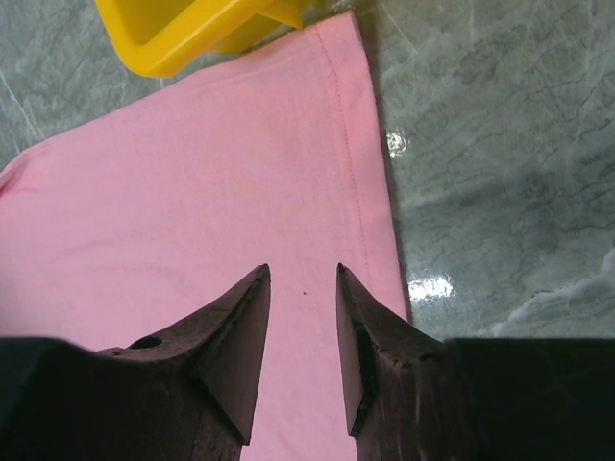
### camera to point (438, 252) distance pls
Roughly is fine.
0.18m

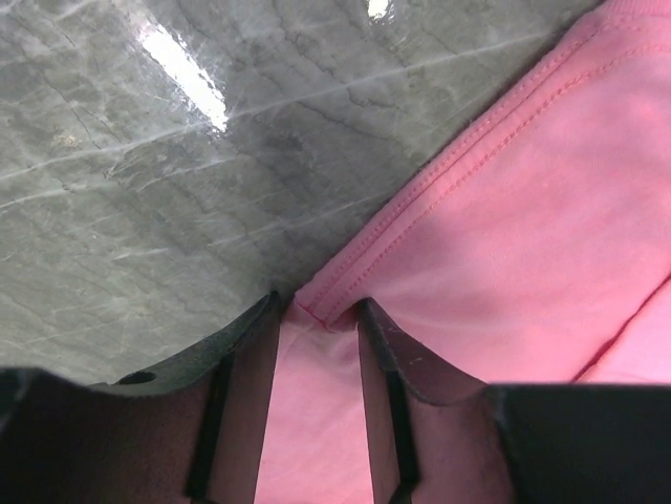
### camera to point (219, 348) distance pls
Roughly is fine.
0.09m

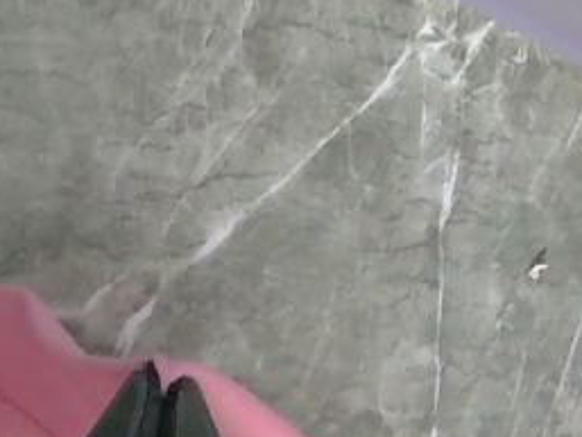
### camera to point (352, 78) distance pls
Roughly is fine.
0.33m

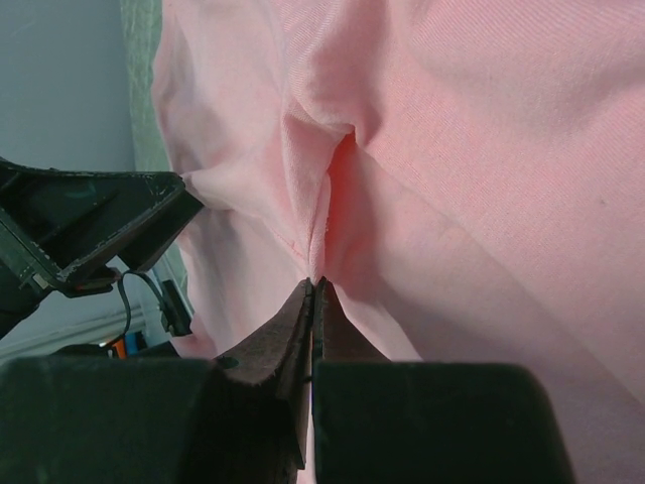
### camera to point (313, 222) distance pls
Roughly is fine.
0.15m

